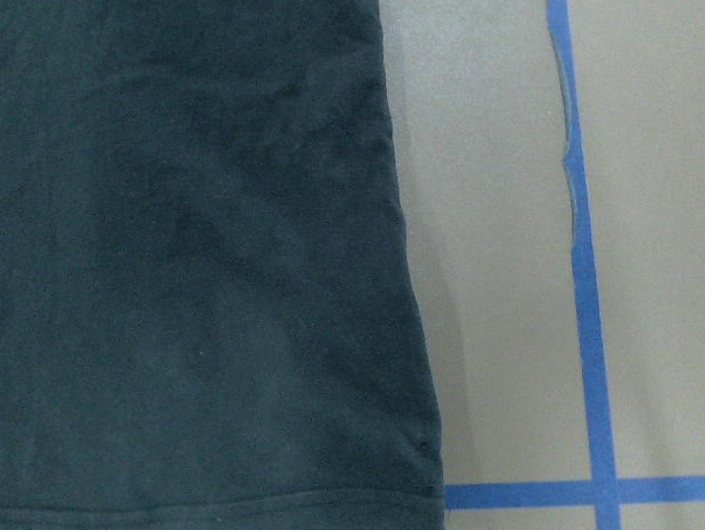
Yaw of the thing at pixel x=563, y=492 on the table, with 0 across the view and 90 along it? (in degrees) 3 degrees.
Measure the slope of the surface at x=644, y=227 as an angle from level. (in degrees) 0 degrees.
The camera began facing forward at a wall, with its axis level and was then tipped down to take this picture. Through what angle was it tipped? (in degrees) 83 degrees.
